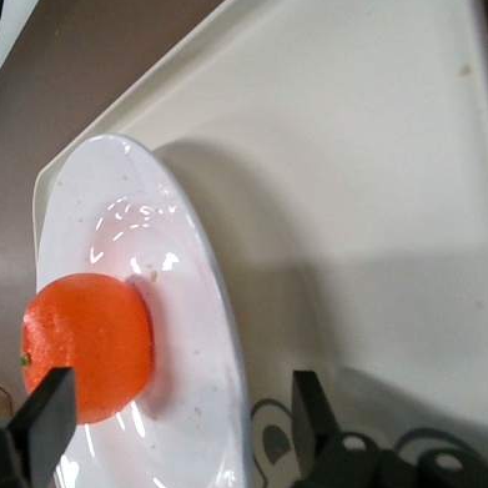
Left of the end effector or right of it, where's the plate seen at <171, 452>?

Left.

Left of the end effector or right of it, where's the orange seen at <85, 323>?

Left.

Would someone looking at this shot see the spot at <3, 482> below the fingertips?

Yes.

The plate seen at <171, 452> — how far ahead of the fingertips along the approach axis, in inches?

About 3 in.

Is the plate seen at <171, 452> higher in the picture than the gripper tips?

No.

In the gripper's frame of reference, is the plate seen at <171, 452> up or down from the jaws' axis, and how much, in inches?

Down 3 in.

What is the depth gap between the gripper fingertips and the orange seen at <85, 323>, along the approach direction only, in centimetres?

About 6 cm.

